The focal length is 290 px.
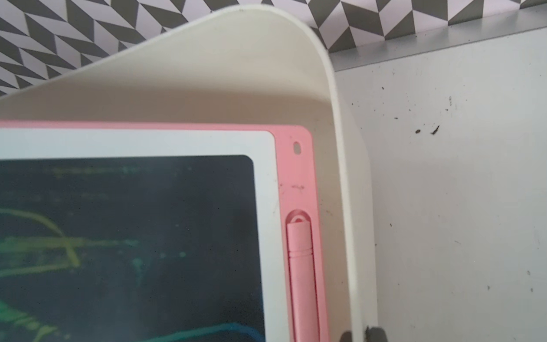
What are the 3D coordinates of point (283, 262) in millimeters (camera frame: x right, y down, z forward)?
(5, 31, 107)

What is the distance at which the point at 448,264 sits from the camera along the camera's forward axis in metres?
0.146

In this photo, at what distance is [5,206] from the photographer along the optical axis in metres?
0.106

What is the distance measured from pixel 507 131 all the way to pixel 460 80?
50 mm

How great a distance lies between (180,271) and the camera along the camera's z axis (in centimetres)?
11.2

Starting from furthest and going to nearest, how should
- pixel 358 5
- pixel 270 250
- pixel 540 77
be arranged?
pixel 358 5 → pixel 540 77 → pixel 270 250

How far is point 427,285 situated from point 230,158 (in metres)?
0.124

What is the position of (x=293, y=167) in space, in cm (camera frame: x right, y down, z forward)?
(0.9, -0.1, 11.1)

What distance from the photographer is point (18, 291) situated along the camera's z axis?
109 millimetres

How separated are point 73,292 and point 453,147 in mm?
197

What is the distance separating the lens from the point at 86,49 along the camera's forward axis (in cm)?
34.7

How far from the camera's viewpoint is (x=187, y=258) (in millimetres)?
112

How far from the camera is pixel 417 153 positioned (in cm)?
18.1

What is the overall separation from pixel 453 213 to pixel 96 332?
0.562 ft

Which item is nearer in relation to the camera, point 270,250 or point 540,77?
point 270,250

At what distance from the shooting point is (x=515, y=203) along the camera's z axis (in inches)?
5.52

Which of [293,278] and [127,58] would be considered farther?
[127,58]

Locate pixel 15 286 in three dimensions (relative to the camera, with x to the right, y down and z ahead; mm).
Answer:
(-78, 34, 109)

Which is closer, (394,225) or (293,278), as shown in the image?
(293,278)

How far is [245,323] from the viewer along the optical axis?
4.27 inches

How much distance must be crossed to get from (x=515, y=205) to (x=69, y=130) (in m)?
0.204

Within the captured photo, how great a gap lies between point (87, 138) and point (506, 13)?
266mm

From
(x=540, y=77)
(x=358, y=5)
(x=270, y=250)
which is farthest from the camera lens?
(x=358, y=5)
